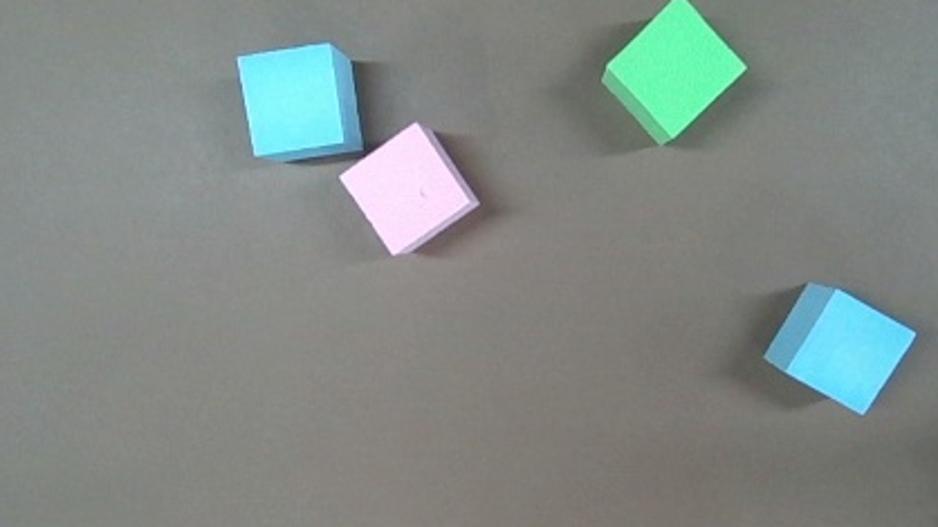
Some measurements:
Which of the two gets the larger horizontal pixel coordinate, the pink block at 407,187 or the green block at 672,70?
the green block
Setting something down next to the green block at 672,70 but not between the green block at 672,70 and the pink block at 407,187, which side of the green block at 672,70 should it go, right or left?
right
